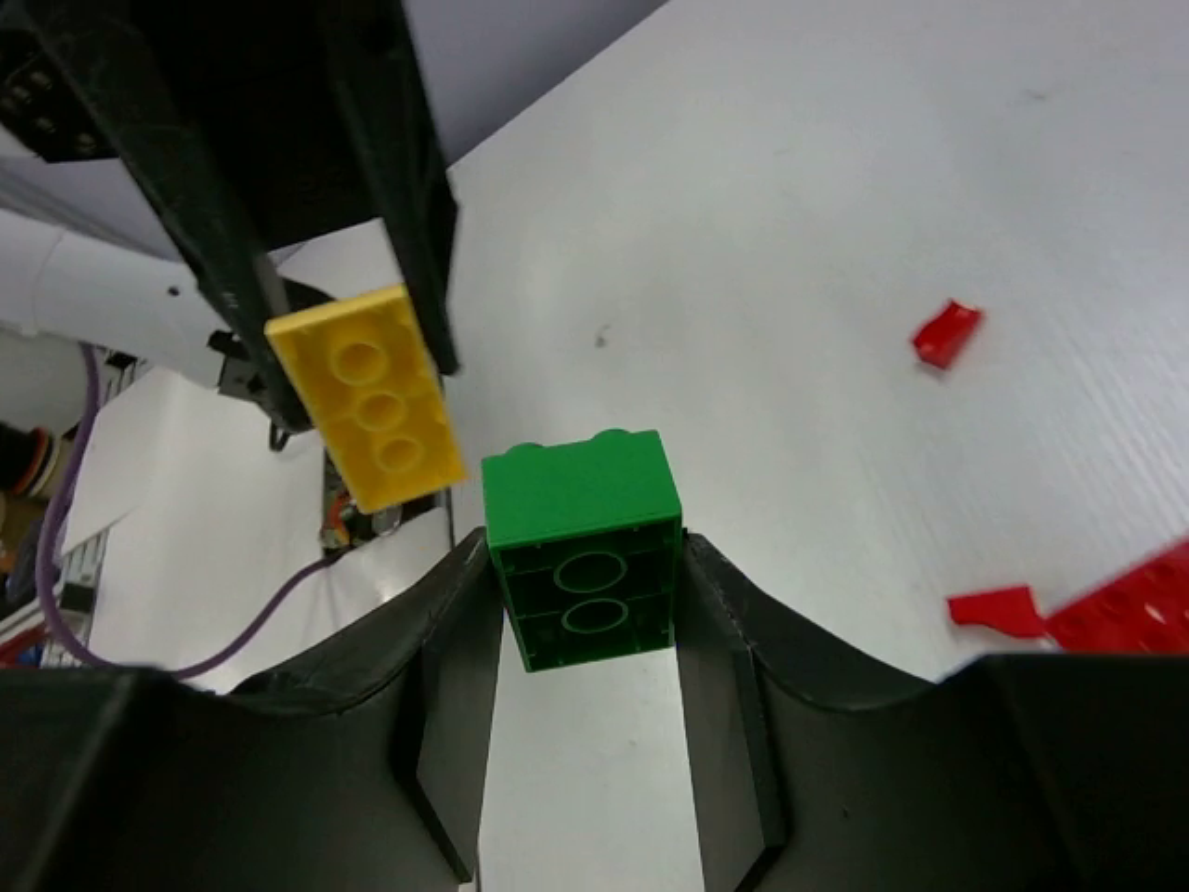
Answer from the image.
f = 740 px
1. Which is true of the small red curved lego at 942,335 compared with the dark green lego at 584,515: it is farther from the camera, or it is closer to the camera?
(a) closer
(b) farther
b
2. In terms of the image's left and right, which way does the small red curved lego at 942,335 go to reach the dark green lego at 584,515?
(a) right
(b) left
b
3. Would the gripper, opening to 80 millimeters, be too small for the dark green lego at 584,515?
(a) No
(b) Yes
a
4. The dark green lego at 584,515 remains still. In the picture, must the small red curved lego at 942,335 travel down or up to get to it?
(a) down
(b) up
a
